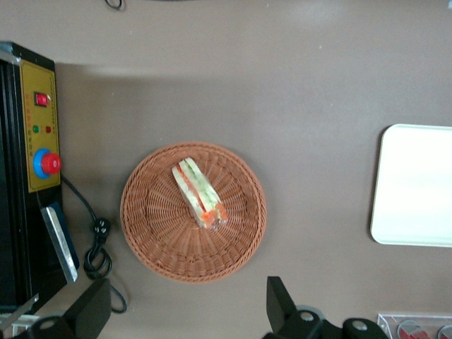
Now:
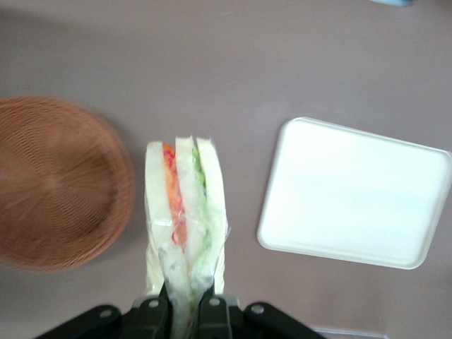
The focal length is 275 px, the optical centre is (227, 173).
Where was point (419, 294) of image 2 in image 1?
out of view
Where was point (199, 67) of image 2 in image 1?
[304, 95]
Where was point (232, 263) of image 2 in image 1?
[349, 260]
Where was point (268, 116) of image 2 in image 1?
[367, 127]
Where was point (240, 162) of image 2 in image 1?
[347, 170]
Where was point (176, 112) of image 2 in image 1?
[289, 136]
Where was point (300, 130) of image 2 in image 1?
[399, 134]
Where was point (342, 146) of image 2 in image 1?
[439, 143]
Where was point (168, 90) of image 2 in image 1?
[280, 119]
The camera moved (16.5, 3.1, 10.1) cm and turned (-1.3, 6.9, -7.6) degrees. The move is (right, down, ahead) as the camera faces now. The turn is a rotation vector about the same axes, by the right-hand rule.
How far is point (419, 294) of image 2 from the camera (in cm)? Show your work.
Same point in image 1: out of view, so can't triangulate
Estimated depth ≈ 61.1 cm
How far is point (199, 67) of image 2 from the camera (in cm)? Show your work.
Same point in image 1: (304, 95)
Lens distortion: small
With the camera's turn undone = (304, 95) rotated by (1.3, -6.9, 7.6) degrees = (279, 99)
Shift in x = 279 − 199 = 80 px
Pixels from centre = 279 − 227 = 52 px
Depth = (focal length × move right − pixels from centre × move ahead) / shift = (275 × 16.5 − 52 × 10.1) / 80 = (4537.5 − 525.2) / 80 = 4012.3 / 80 = 50.2 cm
